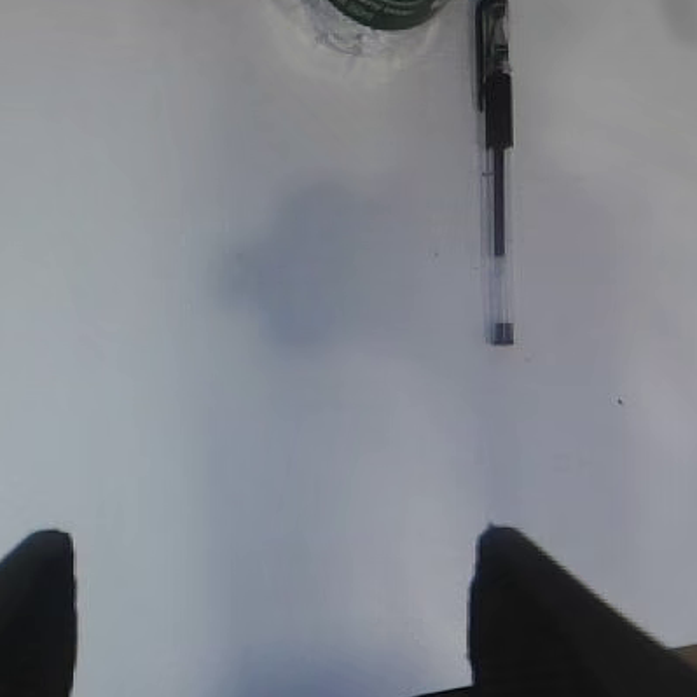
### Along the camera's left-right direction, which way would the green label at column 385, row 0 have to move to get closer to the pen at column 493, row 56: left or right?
Right

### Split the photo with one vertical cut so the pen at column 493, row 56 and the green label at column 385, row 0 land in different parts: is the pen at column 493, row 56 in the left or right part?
Right

